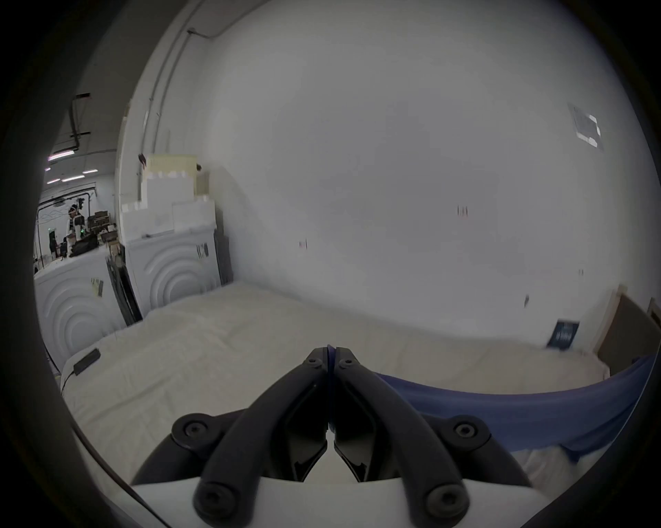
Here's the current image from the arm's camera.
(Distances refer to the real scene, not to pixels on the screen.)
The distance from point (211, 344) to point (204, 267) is 643 millimeters.
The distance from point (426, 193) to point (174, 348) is 1012 millimeters.
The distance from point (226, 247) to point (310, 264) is 707 millimeters.
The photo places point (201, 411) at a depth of 300 millimeters.
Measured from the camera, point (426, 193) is 597 millimeters away.
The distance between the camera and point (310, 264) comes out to 909 millimeters.
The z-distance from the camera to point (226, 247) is 1222 millimeters.
